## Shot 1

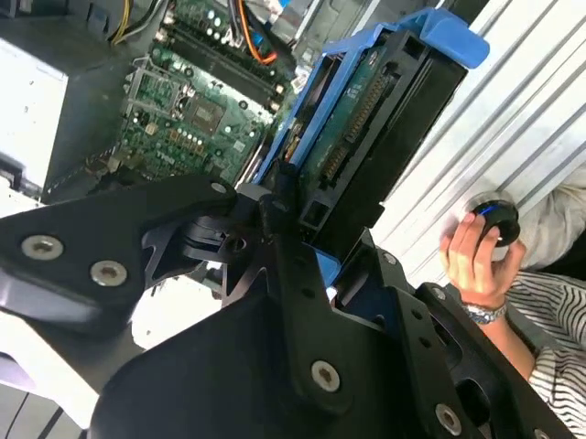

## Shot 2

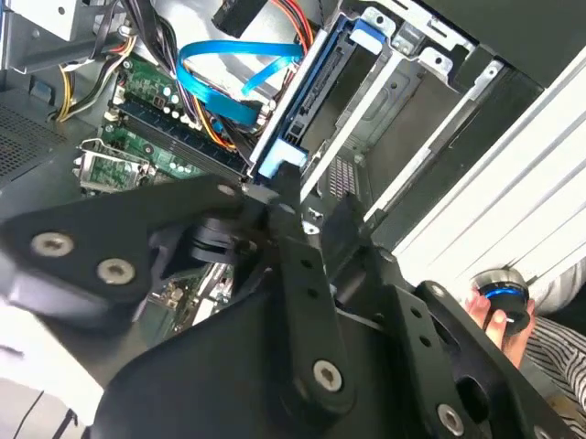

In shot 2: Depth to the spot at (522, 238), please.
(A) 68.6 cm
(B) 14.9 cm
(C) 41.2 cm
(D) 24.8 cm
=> (C) 41.2 cm
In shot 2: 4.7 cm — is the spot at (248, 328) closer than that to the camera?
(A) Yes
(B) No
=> (B) No
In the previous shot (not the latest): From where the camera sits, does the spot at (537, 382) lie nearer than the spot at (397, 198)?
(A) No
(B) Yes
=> (A) No
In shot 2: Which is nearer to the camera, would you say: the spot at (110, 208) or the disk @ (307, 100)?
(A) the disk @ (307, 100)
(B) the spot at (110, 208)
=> (B) the spot at (110, 208)
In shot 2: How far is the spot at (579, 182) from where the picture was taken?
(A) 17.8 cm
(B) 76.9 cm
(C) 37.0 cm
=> (C) 37.0 cm
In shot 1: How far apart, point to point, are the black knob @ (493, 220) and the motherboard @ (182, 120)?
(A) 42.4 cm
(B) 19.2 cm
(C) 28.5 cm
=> (A) 42.4 cm
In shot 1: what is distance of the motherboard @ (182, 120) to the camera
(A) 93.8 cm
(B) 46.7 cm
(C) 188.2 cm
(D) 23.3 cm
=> (B) 46.7 cm
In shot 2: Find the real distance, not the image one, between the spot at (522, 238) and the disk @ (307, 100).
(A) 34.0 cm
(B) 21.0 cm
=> (A) 34.0 cm
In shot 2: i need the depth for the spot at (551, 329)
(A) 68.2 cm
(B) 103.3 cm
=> (A) 68.2 cm
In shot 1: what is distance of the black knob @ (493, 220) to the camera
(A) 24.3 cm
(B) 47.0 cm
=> (B) 47.0 cm
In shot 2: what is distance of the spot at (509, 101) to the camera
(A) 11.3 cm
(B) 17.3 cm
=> (B) 17.3 cm
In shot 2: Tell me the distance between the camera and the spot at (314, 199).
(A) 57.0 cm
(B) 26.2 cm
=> (B) 26.2 cm
